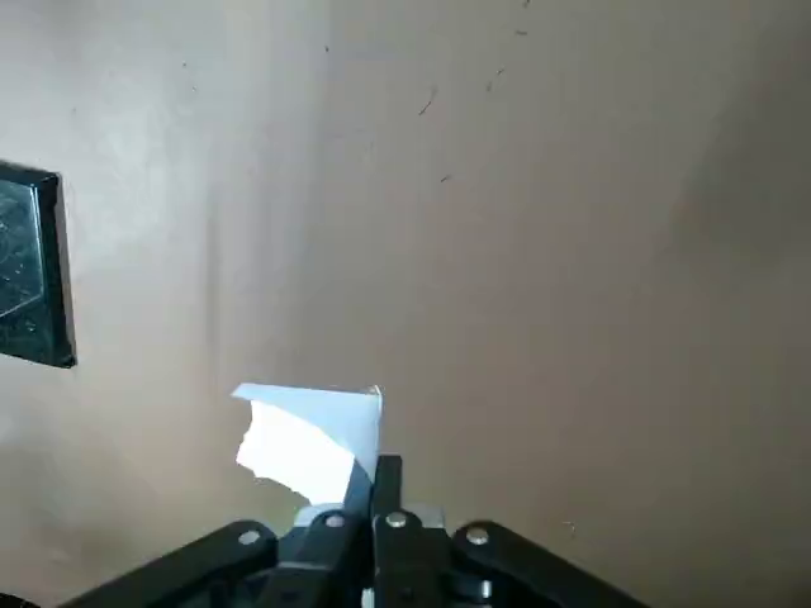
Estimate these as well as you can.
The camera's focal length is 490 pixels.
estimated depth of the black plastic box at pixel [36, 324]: 48.6 cm
